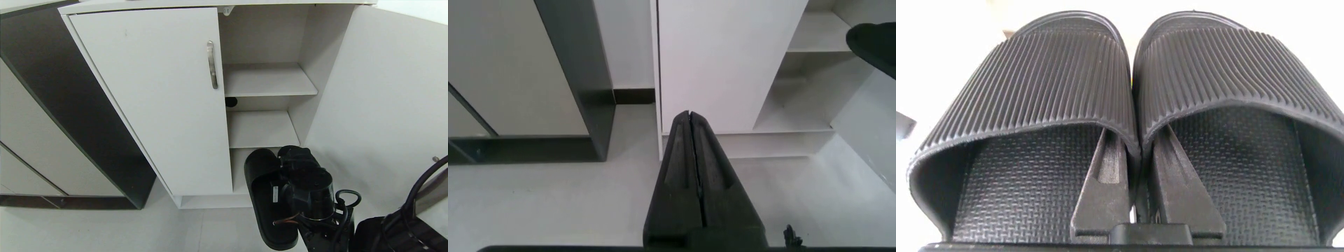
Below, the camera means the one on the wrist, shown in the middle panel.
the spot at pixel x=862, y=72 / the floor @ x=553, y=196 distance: 75 centimeters.
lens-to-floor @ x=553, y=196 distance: 57 centimeters.
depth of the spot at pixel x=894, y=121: 43 centimeters.
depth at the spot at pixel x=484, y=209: 55 centimeters.
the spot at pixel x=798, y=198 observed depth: 58 centimeters.
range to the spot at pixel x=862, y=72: 47 centimeters.
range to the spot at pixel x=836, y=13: 53 centimeters.
